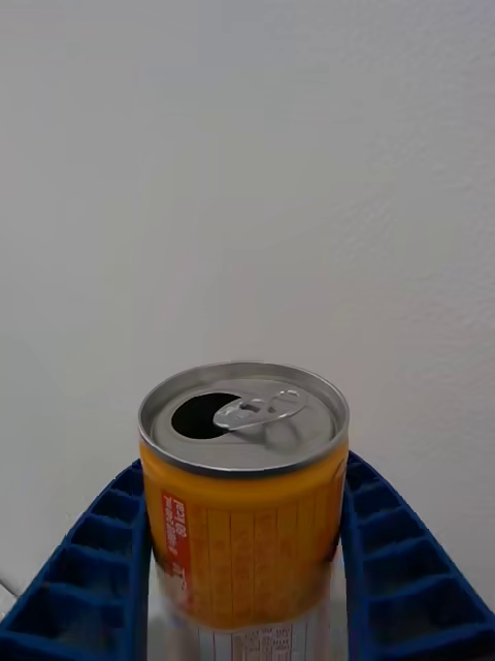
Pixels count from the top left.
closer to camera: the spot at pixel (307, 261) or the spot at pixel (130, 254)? the spot at pixel (307, 261)
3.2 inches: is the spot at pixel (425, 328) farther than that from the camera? yep
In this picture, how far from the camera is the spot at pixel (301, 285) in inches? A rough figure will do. ~9 inches
